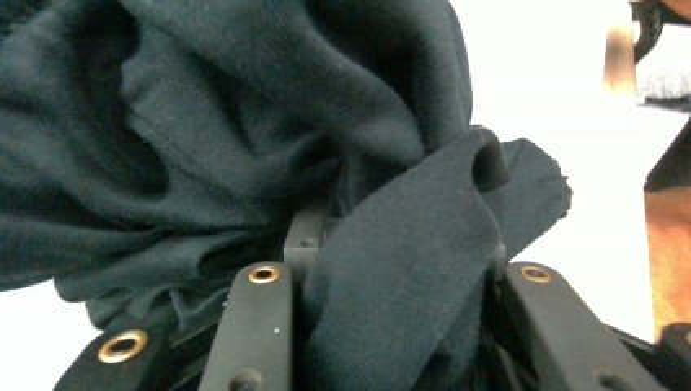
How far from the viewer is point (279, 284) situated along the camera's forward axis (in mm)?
68

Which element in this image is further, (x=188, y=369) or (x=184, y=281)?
(x=184, y=281)

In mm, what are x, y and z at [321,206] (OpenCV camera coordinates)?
(-6, 3, 94)

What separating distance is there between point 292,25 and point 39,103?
0.059 meters

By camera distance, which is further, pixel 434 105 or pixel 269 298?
pixel 434 105

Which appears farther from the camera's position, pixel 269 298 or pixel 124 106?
pixel 124 106

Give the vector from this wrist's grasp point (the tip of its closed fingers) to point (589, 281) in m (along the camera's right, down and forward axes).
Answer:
(0.103, 0.032, 0.049)

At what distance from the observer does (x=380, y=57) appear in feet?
0.278

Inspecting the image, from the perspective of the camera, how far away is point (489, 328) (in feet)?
0.233

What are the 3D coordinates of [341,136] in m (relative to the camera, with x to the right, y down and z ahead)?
(-0.001, -0.014, 0.082)

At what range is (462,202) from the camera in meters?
0.075

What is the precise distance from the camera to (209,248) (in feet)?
0.313

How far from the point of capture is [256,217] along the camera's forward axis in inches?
3.77

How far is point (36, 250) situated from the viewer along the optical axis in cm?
8.9

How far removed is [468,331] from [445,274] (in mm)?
12

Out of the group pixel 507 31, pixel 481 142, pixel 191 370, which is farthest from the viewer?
pixel 507 31

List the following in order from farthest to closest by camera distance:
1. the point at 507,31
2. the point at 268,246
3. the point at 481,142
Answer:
the point at 507,31
the point at 268,246
the point at 481,142

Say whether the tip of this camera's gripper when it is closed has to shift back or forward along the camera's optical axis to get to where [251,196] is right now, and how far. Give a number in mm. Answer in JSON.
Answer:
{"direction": "back", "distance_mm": 24}

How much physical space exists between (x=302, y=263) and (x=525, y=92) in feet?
0.586

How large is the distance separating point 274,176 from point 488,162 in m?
0.055

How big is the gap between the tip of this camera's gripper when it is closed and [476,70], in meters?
0.137

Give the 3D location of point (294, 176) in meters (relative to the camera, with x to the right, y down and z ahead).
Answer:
(-0.013, -0.005, 0.089)

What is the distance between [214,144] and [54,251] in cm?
5.2

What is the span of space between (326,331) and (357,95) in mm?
49

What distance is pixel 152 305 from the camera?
4.10 inches

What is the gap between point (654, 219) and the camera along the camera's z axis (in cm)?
25.2

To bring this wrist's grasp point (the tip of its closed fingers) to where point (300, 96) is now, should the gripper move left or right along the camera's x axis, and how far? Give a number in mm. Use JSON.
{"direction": "left", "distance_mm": 19}
